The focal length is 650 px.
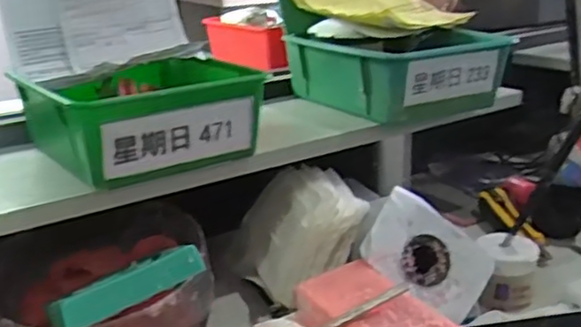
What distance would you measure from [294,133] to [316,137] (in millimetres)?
22

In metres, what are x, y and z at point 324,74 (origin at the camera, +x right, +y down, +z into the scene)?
(0.033, -0.089, 0.663)

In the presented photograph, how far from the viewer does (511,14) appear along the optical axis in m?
1.087

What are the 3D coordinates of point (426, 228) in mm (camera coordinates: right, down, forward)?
(106, 51, 511)

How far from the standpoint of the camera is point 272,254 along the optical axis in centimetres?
56.5

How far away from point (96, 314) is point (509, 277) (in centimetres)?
33.8

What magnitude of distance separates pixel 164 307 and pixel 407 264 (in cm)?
18.7

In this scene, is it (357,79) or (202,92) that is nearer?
(202,92)

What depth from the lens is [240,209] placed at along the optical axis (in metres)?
0.650

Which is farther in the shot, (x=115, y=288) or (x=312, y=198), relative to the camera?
(x=312, y=198)

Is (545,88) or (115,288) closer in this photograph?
(115,288)

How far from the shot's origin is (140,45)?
0.571m

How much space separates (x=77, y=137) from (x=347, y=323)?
0.220 metres

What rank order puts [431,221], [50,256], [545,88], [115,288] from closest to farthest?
1. [115,288]
2. [431,221]
3. [50,256]
4. [545,88]

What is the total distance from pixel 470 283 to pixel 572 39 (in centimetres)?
49.0

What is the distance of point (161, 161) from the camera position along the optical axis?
0.463 metres

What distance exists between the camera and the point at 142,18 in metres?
0.580

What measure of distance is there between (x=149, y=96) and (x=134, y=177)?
58mm

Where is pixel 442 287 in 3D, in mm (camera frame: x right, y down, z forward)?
(118, 97, 506)

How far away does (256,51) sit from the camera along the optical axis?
78.5 centimetres

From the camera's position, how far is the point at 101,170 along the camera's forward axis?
1.440 feet

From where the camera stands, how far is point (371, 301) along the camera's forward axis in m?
0.431

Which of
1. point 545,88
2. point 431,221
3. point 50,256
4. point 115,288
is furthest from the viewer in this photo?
point 545,88
